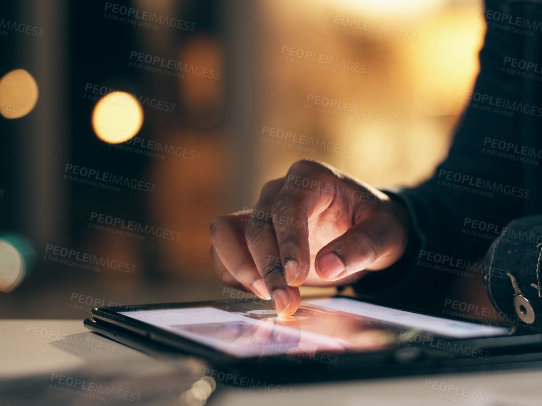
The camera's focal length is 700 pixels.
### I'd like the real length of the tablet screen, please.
0.201 meters.

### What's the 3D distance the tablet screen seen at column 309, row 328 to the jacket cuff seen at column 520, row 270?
It comes to 0.151 meters.

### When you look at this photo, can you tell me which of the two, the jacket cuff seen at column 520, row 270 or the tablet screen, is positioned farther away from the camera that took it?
The jacket cuff is further.

